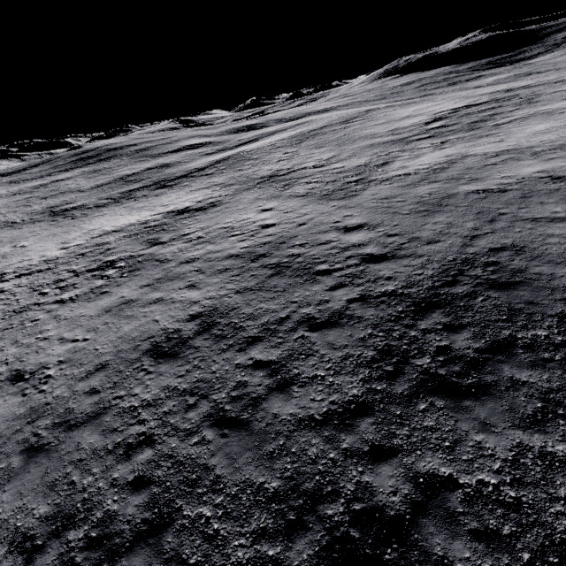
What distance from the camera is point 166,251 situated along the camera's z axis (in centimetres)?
1859

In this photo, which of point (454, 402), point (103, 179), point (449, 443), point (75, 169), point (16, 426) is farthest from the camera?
point (75, 169)

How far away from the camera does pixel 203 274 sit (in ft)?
47.6

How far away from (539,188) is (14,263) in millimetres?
36029

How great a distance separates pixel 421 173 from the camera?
56.6ft

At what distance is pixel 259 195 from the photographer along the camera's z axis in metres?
23.4

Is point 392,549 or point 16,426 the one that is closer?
point 392,549

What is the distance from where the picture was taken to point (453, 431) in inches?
246

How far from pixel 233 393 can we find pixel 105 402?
438 cm

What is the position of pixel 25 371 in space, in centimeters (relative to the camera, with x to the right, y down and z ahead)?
(-1026, 354, 1126)

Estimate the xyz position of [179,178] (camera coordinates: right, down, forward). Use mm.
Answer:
(-14665, -14917, 40281)

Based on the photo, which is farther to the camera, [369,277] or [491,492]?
[369,277]

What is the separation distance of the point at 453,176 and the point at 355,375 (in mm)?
13705

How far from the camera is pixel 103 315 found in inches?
532

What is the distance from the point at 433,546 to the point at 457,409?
8.83ft

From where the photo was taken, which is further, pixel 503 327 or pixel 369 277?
pixel 369 277

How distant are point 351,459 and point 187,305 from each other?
29.4 feet

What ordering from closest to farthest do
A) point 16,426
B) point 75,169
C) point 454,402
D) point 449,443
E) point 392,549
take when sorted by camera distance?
point 392,549, point 449,443, point 454,402, point 16,426, point 75,169

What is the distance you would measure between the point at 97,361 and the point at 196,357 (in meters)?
4.22

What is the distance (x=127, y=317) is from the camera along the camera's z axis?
12867mm

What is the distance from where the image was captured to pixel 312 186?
21406 millimetres

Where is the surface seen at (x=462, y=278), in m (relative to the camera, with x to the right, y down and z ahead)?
(6.05, -0.16, 9.52)

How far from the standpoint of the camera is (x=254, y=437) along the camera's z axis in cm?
717
